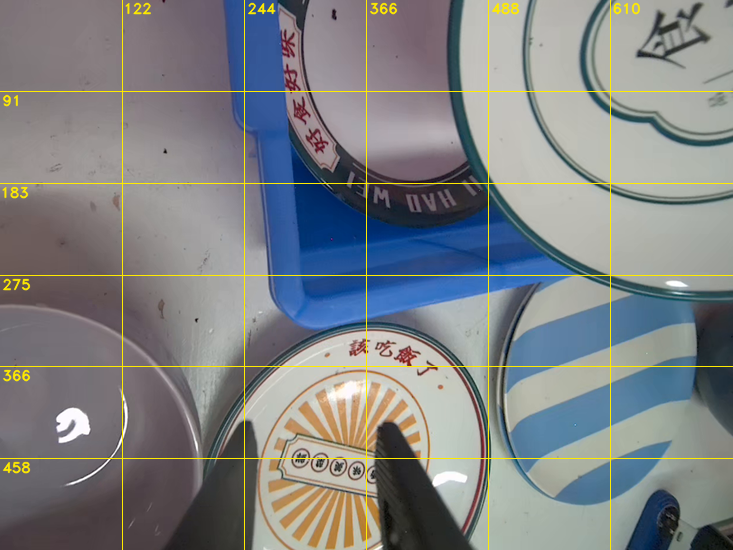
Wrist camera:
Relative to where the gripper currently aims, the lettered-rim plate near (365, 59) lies 0.034m to the right and 0.062m up.
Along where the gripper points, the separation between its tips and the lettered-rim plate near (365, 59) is 0.200m.
